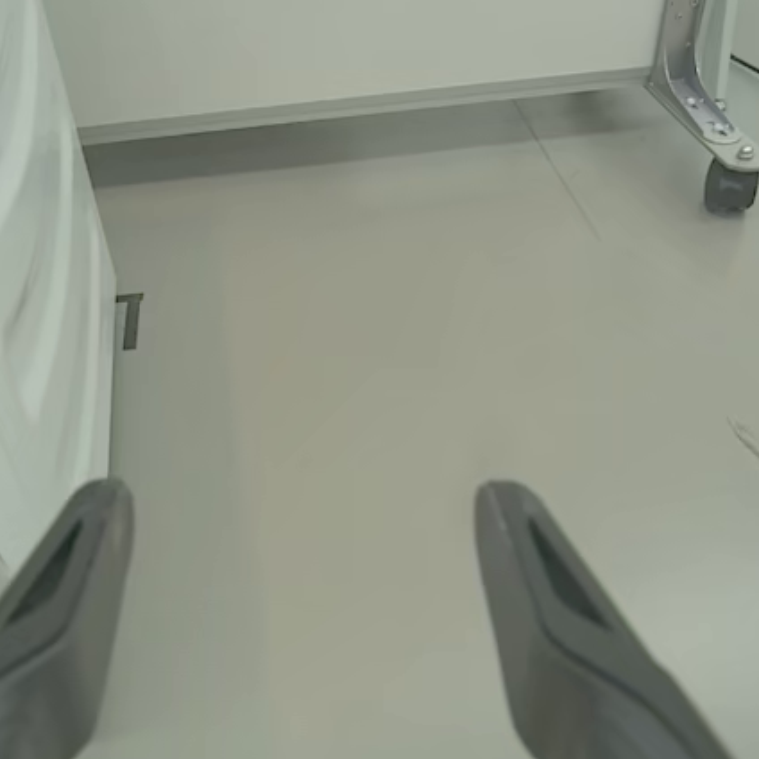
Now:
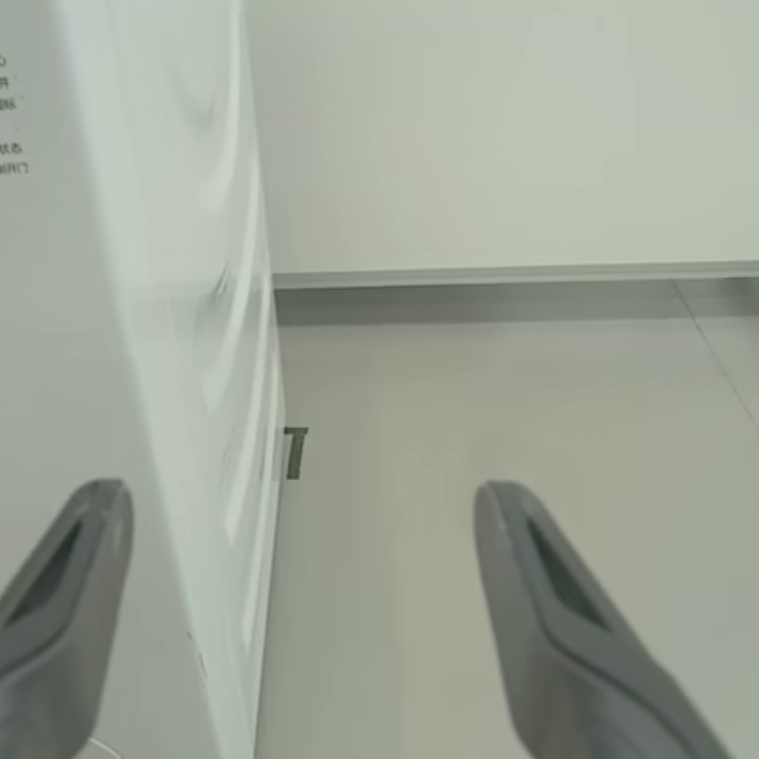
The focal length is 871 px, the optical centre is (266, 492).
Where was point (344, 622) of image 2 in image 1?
[191, 494]
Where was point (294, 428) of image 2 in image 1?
[127, 295]
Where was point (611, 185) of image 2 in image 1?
out of view
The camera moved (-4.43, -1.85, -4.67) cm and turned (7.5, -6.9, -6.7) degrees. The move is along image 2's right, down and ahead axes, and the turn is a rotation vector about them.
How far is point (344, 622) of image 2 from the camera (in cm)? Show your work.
Match in image 1: (191, 494)
Lens distortion: small
With the camera's turn undone = (191, 494) rotated by (-7.5, 6.9, 6.7) degrees = (289, 606)
Shift in x = 289 - 344 = -55 px
Pixels from centre = 289 - 266 = 23 px
Depth = (focal length * move right - pixels from centre * move ahead) / shift = (871 * (-4.43) - 23 * (-4.67)) / (-55) = (-3858.53 - (-107.41)) / (-55) = -3751.12 / (-55) = 68.2 cm
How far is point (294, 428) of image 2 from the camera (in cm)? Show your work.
Match in image 1: (127, 295)
Lens distortion: small
With the camera's turn undone = (127, 295) rotated by (-7.5, 6.9, 6.7) degrees = (251, 405)
Shift in x = 251 - 294 = -43 px
Pixels from centre = 251 - 266 = -15 px
Depth = (focal length * move right - pixels from centre * move ahead) / shift = (871 * (-4.43) - (-15) * (-4.67)) / (-43) = (-3858.53 - 70.05) / (-43) = -3928.58 / (-43) = 91.4 cm
